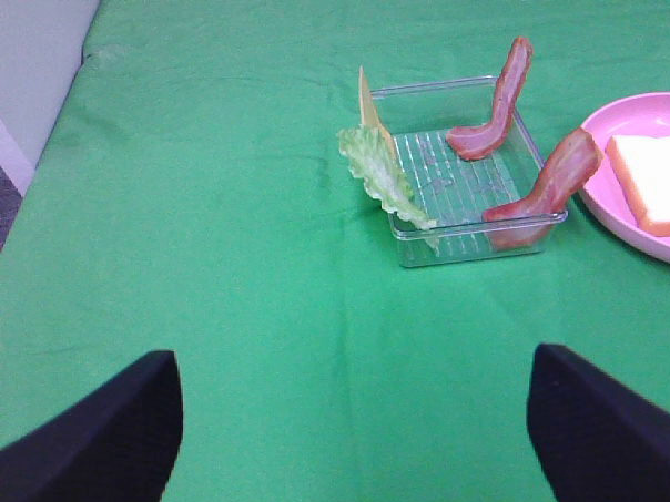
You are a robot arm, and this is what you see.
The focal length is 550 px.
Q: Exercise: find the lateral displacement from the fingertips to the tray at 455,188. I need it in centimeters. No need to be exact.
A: 10 right
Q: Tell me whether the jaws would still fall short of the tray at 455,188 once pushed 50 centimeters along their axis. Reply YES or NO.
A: NO.
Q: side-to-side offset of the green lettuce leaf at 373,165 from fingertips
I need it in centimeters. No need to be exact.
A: 2 right
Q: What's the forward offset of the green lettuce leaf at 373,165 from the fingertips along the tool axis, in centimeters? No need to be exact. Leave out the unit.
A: 32
